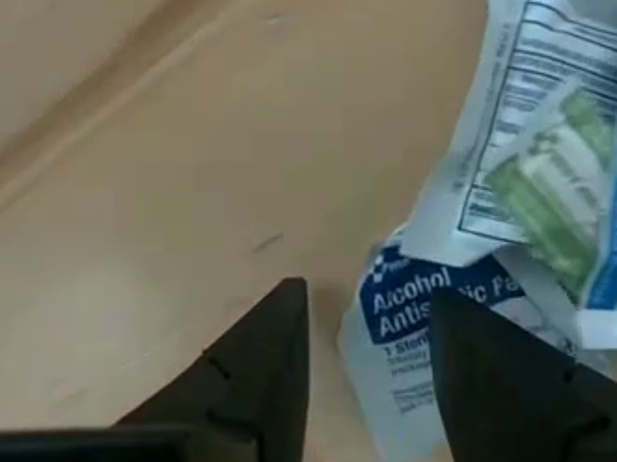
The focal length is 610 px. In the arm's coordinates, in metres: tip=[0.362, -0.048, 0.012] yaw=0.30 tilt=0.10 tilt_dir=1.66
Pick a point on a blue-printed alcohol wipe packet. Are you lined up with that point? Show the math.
Blue-printed alcohol wipe packet: at (384, 321)
Going straight down, the gripper lands at: (372, 302)
Offset right in the picture ≈ 0.003 m
Offset up in the picture ≈ -0.005 m
Picture right, in the arm's axes = (cos(yaw), sin(yaw)) = (cos(0.30), sin(0.30)) = (0.955, 0.296)
Picture up, in the arm's axes = (-sin(yaw), cos(yaw)) = (-0.296, 0.955)
Move = offset right × picture right + offset up × picture up = 0.003 × (0.955, 0.296) + (-0.005) × (-0.296, 0.955) = (0.004, -0.004) m
New position = tip + move = (0.362, -0.048) + (0.004, -0.004) = (0.366, -0.052) m
Length of the move = √(0.004² + (-0.004)²) = 0.006 m
Lined up (within 0.02 m)? 0.006 < 0.02, so yes
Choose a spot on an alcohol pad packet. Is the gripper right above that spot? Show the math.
Alcohol pad packet: at (563, 21)
Going straight down, the gripper lands at: (372, 302)
Offset right in the picture ≈ 0.029 m
Offset up in the picture ≈ 0.050 m
Picture right, in the arm's axes = (cos(yaw), sin(yaw)) = (cos(0.30), sin(0.30)) = (0.955, 0.296)
Picture up, in the arm's axes = (-sin(yaw), cos(yaw)) = (-0.296, 0.955)
Move = offset right × picture right + offset up × picture up = 0.029 × (0.955, 0.296) + 0.050 × (-0.296, 0.955) = (0.013, 0.056) m
New position = tip + move = (0.362, -0.048) + (0.013, 0.056) = (0.375, 0.008) m
Length of the move = √(0.013² + 0.056²) = 0.057 m
Lined up (within 0.02 m)? 0.057 ≥ 0.02, so no
